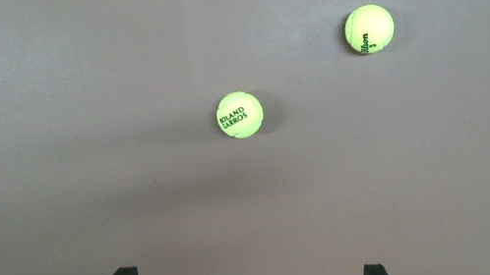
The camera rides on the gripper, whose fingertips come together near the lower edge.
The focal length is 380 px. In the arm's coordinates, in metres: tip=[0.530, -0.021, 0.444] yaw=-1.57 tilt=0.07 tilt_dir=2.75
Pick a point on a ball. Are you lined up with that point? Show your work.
Ball: pixel (369, 27)
Going straight down, the gripper lands at: (274, 120)
Offset right in the picture: about 0.133 m
Offset up in the picture: about 0.136 m
Picture right, in the arm's axes = (cos(yaw), sin(yaw)) = (cos(-1.57), sin(-1.57)) = (0.001, -1.000)
Picture up, in the arm's axes = (-sin(yaw), cos(yaw)) = (1.000, 0.001)
Move = offset right * picture right + offset up * picture up = 0.133 * (0.001, -1.000) + 0.136 * (1.000, 0.001) = (0.136, -0.133) m
New position = tip + move = (0.530, -0.021) + (0.136, -0.133) = (0.666, -0.154) m
Length of the move = sqrt(0.136^2 + (-0.133)^2) = 0.190 m
Lined up (within 0.02 m)? 0.190 >= 0.02, so no
